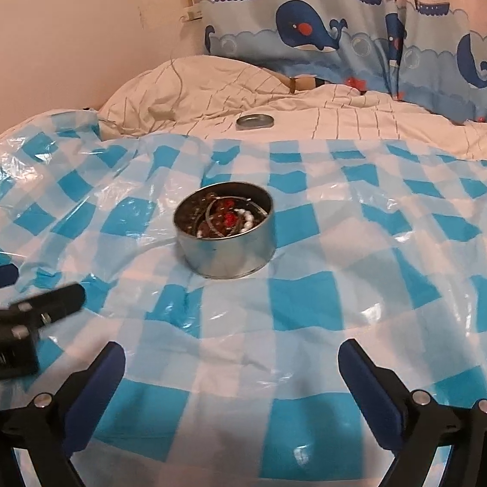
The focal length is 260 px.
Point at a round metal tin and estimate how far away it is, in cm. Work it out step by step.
Position in the image: (231, 252)
Opposite edges: (176, 233), (274, 227)
Span in pixels = √((274 - 176)² + (233 - 227)²) = 98 px
Real span ≈ 8.8 cm
Depth = focal length · real span / span in pixels = 260 · 8.8 / 98 = 23.3 cm
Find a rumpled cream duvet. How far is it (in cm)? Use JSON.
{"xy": [213, 91], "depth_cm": 75.1}
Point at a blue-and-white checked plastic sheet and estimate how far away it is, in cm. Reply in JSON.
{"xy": [381, 249], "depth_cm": 18.8}
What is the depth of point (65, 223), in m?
0.308
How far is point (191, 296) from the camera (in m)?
0.229
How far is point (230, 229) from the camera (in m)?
0.253
